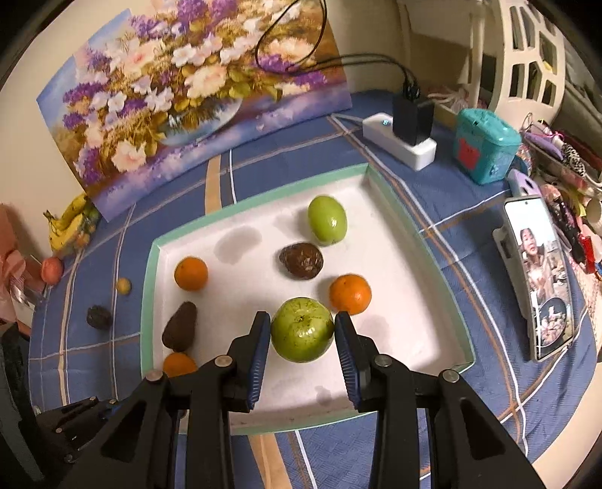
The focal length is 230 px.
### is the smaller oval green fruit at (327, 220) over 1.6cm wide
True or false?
true

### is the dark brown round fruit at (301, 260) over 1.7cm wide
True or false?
true

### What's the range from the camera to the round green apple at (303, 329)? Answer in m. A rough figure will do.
0.11m

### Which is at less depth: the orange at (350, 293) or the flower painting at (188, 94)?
the orange

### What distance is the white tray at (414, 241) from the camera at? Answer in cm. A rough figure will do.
19cm

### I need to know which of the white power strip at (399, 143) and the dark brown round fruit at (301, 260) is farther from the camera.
the white power strip

